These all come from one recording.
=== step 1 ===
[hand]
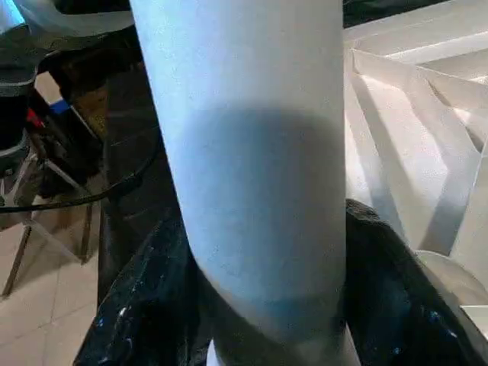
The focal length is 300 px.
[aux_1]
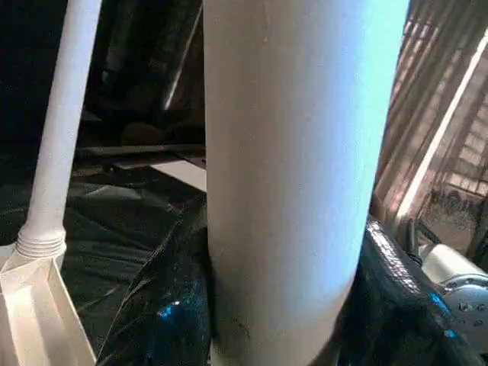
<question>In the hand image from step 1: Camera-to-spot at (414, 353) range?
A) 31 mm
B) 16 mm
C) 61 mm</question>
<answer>C</answer>
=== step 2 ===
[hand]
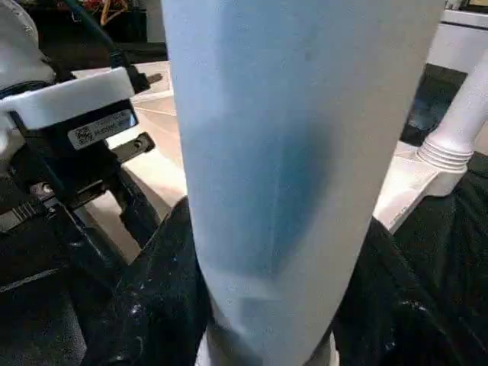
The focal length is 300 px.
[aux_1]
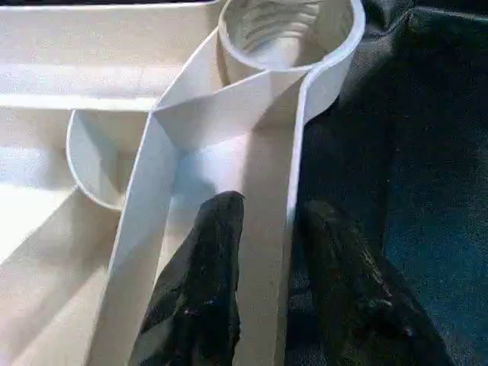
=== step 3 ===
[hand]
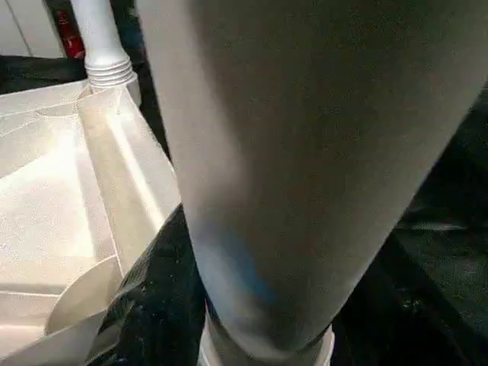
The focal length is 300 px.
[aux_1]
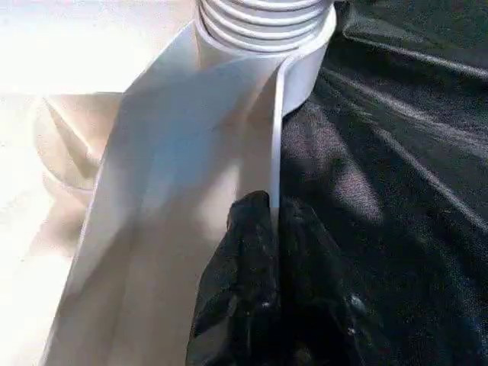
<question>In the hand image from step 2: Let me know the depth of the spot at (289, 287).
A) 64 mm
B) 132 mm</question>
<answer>A</answer>
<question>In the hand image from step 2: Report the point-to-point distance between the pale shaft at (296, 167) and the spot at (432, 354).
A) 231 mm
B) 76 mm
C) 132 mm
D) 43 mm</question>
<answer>D</answer>
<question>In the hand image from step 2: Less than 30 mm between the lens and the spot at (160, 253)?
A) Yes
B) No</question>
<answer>B</answer>
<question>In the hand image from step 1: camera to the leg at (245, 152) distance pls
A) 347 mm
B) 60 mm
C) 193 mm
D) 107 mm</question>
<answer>B</answer>
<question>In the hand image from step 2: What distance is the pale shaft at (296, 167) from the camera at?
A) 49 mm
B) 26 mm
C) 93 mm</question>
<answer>A</answer>
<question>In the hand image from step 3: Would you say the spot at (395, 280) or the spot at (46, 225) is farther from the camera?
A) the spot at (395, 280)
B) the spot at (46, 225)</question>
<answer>B</answer>
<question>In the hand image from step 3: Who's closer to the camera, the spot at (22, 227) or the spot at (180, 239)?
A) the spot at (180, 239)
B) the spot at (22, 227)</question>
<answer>A</answer>
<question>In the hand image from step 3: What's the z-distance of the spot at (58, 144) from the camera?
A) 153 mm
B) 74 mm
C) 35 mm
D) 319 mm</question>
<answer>D</answer>
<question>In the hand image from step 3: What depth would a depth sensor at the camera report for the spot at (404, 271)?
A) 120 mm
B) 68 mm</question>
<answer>B</answer>
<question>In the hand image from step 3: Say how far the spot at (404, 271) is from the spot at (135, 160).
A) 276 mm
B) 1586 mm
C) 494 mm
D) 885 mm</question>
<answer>A</answer>
